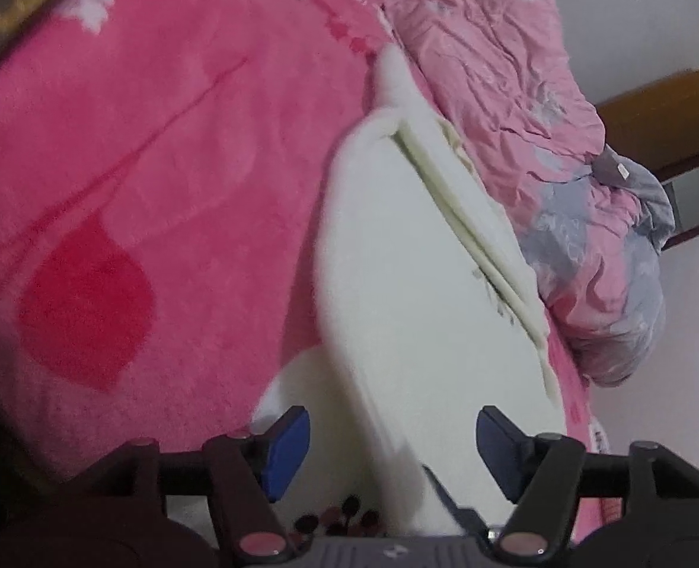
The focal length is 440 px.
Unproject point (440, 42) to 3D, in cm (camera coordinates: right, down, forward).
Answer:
(15.5, -44.3, 70.9)

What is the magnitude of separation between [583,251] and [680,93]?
2.137 meters

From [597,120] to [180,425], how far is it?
1164mm

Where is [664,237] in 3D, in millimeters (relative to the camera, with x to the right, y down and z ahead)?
(848, -143, 976)

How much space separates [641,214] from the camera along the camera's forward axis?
0.928 m

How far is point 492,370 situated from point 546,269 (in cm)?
47.5

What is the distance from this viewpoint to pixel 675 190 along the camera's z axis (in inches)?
102.85

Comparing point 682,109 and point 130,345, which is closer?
point 130,345

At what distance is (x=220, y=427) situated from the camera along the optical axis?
14.6cm

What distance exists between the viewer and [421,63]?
0.703m

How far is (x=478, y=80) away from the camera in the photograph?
2.410ft

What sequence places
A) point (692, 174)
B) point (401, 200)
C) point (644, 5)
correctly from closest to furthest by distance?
1. point (401, 200)
2. point (644, 5)
3. point (692, 174)

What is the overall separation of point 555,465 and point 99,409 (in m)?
0.129

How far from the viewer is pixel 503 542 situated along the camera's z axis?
5.6 centimetres

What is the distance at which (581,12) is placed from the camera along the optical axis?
197.4 centimetres

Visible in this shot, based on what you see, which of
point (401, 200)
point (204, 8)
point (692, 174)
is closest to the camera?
point (204, 8)

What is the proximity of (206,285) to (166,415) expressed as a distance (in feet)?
0.162

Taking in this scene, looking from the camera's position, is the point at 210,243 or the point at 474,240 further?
the point at 474,240

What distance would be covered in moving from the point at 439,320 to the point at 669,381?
6.000 feet

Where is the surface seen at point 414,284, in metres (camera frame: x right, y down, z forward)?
(0.043, 0.000, 0.288)

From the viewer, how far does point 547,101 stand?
0.882 meters

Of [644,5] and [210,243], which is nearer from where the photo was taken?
[210,243]

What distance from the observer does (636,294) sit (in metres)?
0.846
